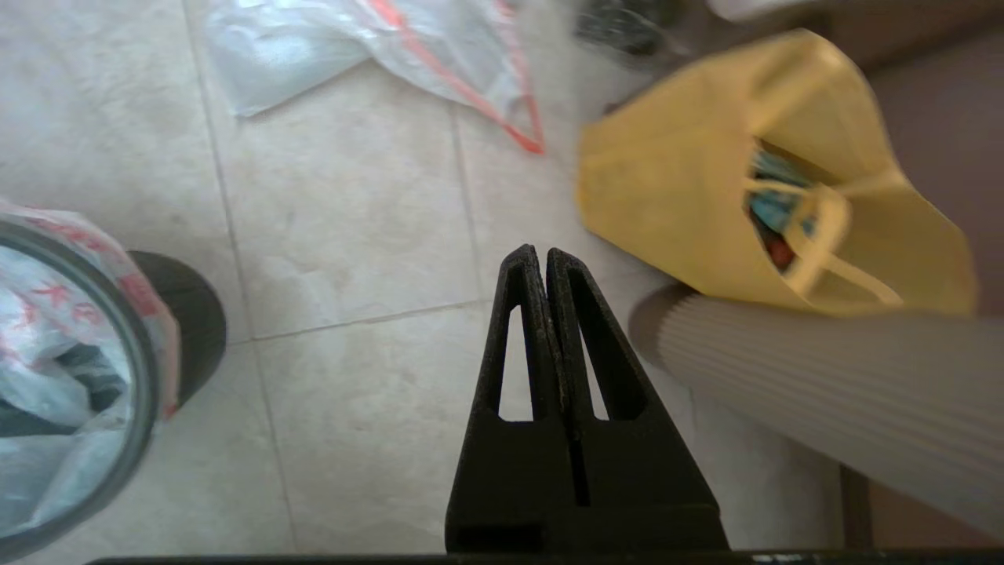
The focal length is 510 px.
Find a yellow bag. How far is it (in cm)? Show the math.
Position in the image: (690, 204)
Endpoints: (578, 175), (903, 172)
Size in the image = sqrt((903 - 578)^2 + (175 - 172)^2) = 325 px
Physical size: about 35.7 cm
Distance = focal length * physical size / size in the image = 510 * 35.7 / 325 = 56.0 cm
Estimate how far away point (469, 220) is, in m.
0.691
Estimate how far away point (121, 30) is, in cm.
60.0
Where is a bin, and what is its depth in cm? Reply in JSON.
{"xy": [195, 314], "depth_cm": 54.5}
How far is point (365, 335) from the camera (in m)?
0.676
